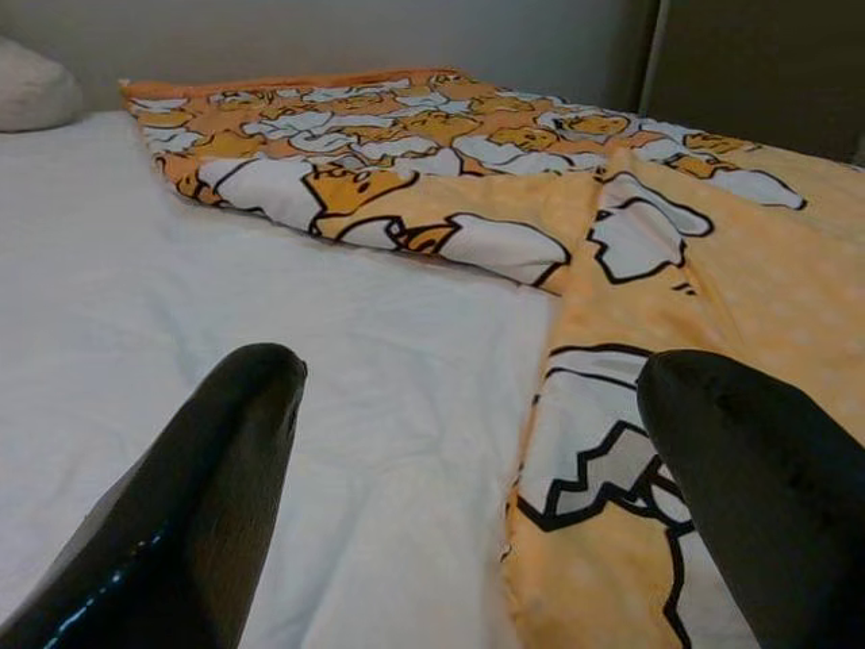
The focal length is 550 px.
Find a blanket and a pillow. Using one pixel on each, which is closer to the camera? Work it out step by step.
Blanket: pixel (673, 235), depth ≈ 42.9 cm
Pillow: pixel (41, 93), depth ≈ 87.1 cm
Comparison: 42.9 < 87.1
Closer to the camera: blanket
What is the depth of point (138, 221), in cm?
57.8
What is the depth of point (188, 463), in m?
0.064
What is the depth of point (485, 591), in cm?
24.3
